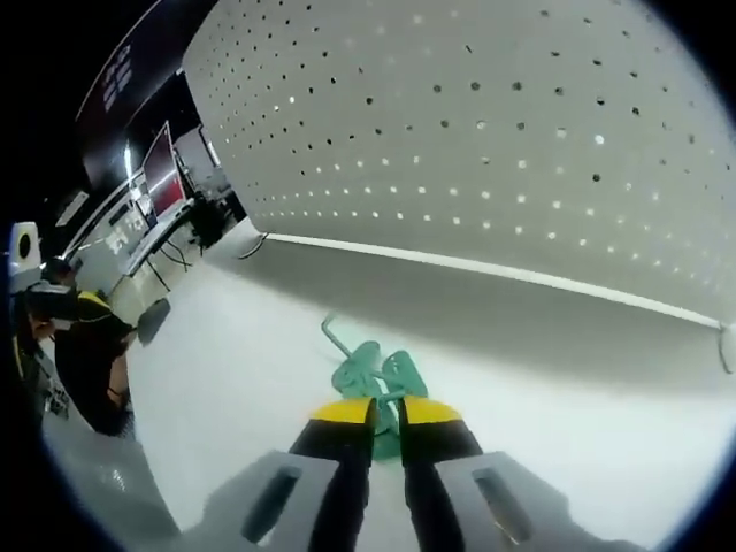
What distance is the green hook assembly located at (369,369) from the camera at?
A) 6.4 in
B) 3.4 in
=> A
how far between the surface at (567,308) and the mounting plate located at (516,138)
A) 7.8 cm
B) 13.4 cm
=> B
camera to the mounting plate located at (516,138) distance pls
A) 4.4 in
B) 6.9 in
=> A
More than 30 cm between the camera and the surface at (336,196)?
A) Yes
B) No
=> B
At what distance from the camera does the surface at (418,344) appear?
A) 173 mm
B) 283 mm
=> A
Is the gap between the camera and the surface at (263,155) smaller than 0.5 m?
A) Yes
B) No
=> A
